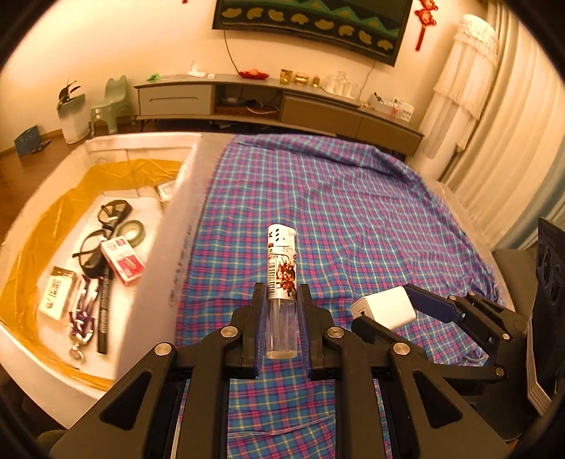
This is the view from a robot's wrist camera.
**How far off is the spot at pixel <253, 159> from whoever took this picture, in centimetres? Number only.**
45.8

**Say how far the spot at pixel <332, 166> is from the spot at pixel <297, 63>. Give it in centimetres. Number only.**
143.2

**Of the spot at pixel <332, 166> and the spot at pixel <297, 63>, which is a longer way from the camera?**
spot at pixel <297, 63>

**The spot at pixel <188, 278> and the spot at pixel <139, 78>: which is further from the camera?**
spot at pixel <139, 78>

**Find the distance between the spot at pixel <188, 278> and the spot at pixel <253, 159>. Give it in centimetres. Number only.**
30.5

